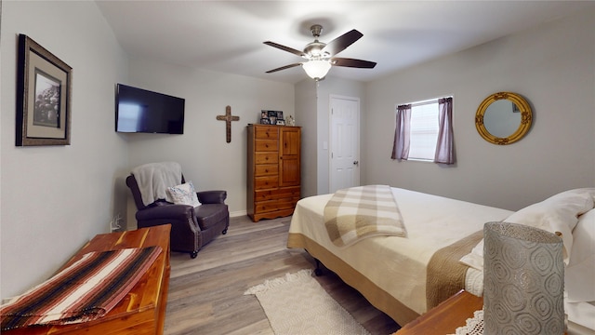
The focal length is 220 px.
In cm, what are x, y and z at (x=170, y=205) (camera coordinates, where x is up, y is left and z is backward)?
(-45, 152, -264)

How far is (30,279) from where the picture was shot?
1.11 m

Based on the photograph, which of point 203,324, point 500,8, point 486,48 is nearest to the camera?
point 203,324

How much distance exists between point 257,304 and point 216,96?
3.32m

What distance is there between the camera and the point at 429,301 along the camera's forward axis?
1.15m

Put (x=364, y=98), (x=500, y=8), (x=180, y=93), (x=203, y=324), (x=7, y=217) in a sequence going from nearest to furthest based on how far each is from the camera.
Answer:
(x=7, y=217) → (x=203, y=324) → (x=500, y=8) → (x=180, y=93) → (x=364, y=98)

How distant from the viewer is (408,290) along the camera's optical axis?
1246mm

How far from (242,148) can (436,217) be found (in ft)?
10.7

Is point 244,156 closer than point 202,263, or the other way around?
point 202,263

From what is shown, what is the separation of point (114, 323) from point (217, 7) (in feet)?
7.99

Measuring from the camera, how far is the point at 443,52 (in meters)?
3.07

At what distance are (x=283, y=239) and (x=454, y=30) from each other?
10.8 feet

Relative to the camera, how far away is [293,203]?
13.8 feet

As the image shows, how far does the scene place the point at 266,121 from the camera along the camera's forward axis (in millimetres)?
4125

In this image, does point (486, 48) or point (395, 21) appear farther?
point (486, 48)

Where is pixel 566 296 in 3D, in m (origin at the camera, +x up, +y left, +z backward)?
(-0.47, -0.99, -0.81)

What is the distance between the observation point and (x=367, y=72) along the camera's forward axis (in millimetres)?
3863

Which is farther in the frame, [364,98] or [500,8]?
[364,98]

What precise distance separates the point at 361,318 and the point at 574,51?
10.7 ft

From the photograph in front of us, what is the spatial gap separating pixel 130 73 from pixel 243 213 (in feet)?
9.29

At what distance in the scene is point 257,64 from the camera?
3.48 meters

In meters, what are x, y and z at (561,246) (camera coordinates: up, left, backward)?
(-0.17, -0.58, -0.48)

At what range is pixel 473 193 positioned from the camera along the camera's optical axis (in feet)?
9.84
